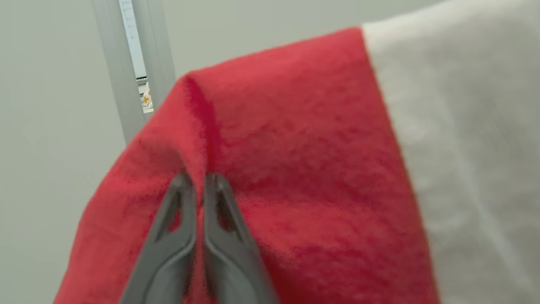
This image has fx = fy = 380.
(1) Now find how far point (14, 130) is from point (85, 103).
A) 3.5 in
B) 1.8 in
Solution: A) 3.5 in
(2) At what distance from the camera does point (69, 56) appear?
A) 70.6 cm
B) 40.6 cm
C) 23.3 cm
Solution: B) 40.6 cm
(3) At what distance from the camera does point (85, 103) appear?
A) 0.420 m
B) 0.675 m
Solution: A) 0.420 m
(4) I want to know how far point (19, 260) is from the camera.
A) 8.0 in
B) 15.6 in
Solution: B) 15.6 in
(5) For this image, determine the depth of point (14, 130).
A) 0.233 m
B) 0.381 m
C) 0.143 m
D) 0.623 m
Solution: B) 0.381 m
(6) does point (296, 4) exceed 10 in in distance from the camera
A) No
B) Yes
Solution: B) Yes
